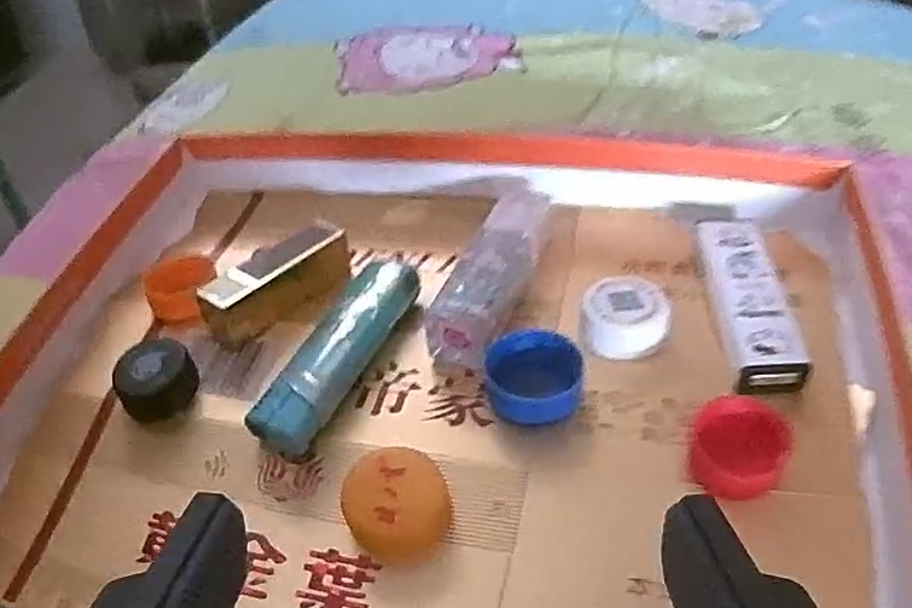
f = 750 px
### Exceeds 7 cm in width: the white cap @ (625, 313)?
No

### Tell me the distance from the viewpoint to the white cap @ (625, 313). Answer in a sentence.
The white cap @ (625, 313) has a depth from the camera of 23.8 cm.

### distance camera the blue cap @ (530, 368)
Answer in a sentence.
The range from the camera to the blue cap @ (530, 368) is 23.3 cm.

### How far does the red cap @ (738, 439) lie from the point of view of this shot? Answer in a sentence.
The depth of the red cap @ (738, 439) is 20.4 cm.

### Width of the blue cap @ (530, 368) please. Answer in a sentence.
The width of the blue cap @ (530, 368) is 3.0 cm.

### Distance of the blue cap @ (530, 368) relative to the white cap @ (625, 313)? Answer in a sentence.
The direct distance between the white cap @ (625, 313) and the blue cap @ (530, 368) works out to 3.6 cm.

